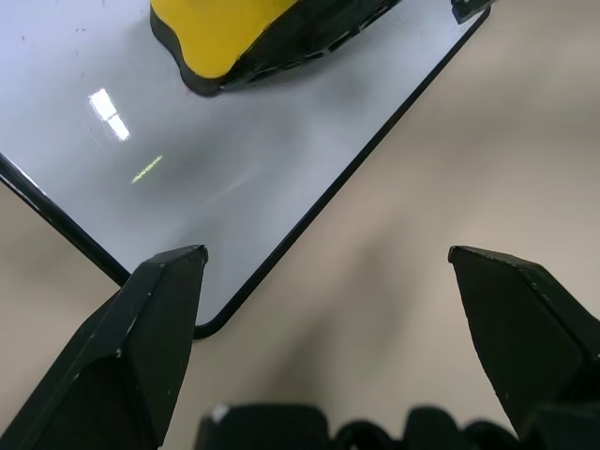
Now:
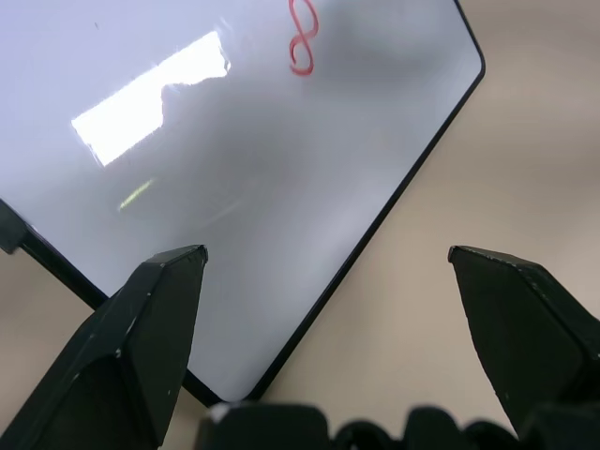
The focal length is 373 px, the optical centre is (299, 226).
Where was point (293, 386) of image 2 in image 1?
[266, 322]
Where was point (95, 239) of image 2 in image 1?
[43, 145]
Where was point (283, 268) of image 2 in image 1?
[257, 197]
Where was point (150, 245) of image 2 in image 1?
[106, 157]
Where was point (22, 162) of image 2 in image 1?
out of view
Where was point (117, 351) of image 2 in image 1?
on the gripper
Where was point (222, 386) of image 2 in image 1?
hidden
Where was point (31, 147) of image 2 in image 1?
out of view
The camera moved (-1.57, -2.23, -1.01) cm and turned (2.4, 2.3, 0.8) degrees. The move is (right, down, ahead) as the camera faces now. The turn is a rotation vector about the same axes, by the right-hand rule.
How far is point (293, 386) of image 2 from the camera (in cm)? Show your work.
Match in image 1: (266, 322)
Lens distortion: small
Without the rotation = (266, 322) rotated by (-2.4, -2.3, -0.8) degrees = (252, 340)
Disparity in y = 340 - 386 = -46 px
Pixels from centre = 340 - 226 = 114 px
Depth = (focal length × move down - pixels from centre × move ahead) / disparity = (373 × (-2.23) - 114 × (-1.01)) / (-46) = (-831.79 - (-115.14)) / (-46) = -716.65 / (-46) = 15.6 cm
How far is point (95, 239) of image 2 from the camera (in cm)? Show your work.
Match in image 1: (43, 145)
Lens distortion: small
Without the rotation = (43, 145) rotated by (-2.4, -2.3, -0.8) degrees = (22, 163)
Disparity in y = 163 - 239 = -76 px
Pixels from centre = 163 - 226 = -63 px
Depth = (focal length × move down - pixels from centre × move ahead) / disparity = (373 × (-2.23) - (-63) × (-1.01)) / (-76) = (-831.79 - 63.63) / (-76) = -895.42 / (-76) = 11.8 cm
